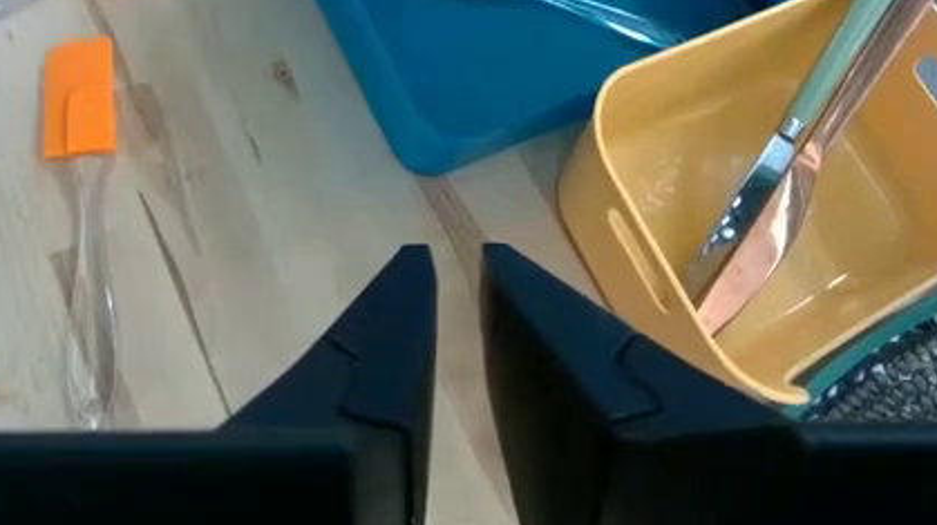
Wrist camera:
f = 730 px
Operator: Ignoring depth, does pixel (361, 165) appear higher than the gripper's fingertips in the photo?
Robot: Yes.
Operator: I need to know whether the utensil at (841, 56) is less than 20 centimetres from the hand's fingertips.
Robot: no
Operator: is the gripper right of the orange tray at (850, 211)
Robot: no
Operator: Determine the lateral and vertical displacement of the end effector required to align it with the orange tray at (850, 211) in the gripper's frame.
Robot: Right 22.8 centimetres / down 10.5 centimetres.
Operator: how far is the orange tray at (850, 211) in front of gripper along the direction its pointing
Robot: Roughly 25.3 centimetres.
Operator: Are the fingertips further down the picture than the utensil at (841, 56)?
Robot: Yes.
